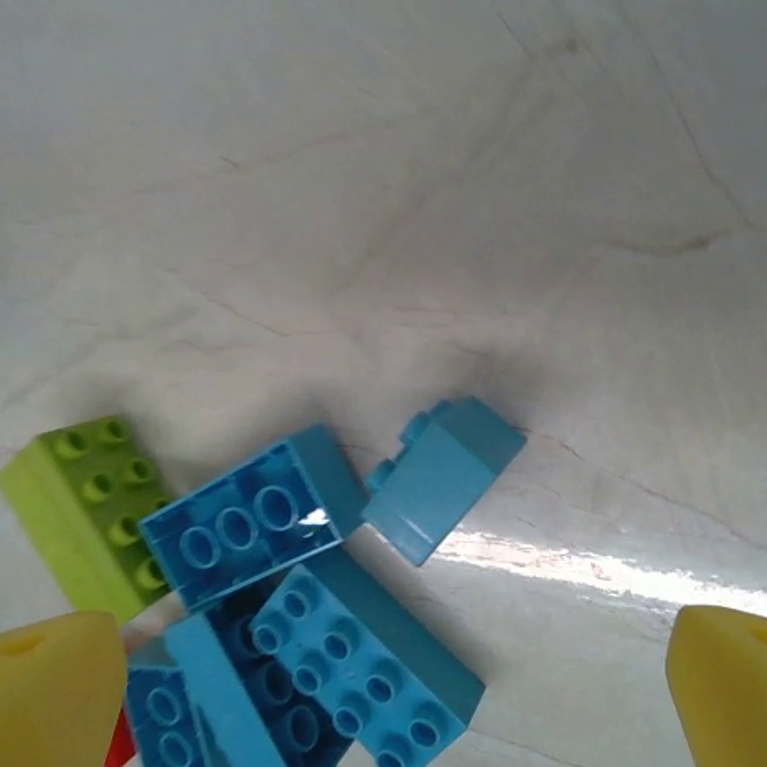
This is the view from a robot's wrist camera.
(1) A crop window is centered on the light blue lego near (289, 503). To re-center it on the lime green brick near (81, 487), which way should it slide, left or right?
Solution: Left
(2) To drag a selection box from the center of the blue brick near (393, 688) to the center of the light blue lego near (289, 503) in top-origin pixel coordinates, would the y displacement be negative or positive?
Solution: Negative
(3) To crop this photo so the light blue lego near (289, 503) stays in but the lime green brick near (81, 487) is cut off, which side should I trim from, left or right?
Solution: Left
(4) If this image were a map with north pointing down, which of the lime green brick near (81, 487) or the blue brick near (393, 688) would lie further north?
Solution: The blue brick
